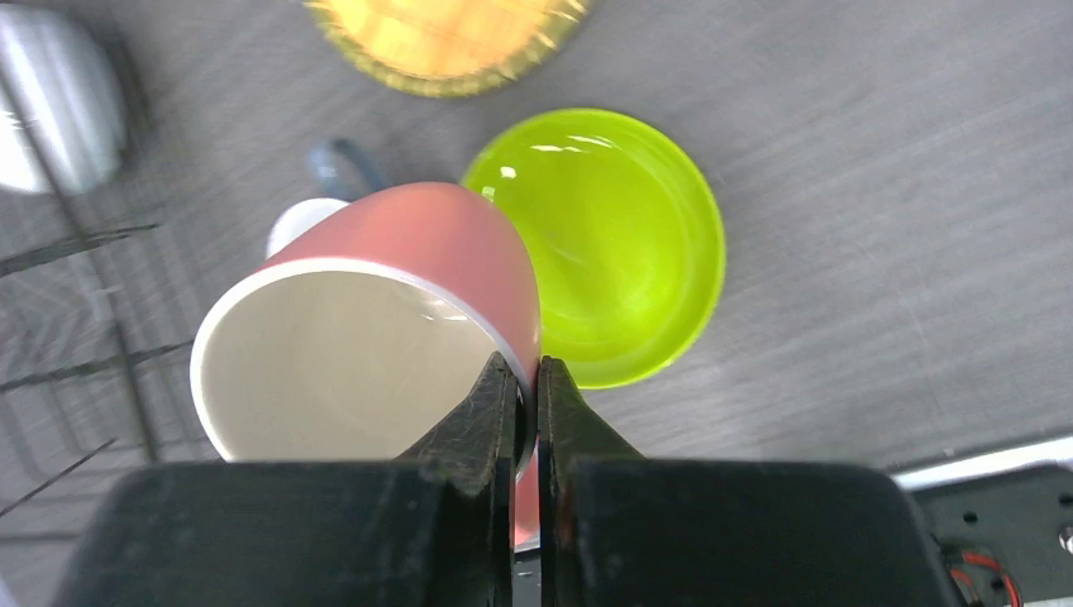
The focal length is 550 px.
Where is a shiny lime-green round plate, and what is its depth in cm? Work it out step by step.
Location: (620, 242)
Endpoints: (550, 111), (672, 363)
Size in the image = √((672 − 550)² + (363 − 111)²) = 280 px
Real size ≈ 14.6 cm
Depth = focal length × real size / size in the image = 550 × 14.6 / 280 = 28.7 cm
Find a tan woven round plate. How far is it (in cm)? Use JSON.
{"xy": [444, 38], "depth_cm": 29.1}
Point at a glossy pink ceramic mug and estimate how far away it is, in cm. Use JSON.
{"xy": [419, 242], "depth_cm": 12.6}
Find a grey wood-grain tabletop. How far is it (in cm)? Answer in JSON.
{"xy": [886, 190], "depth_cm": 26.0}
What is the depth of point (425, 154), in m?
0.325
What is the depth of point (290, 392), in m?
0.155
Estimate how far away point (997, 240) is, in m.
0.252
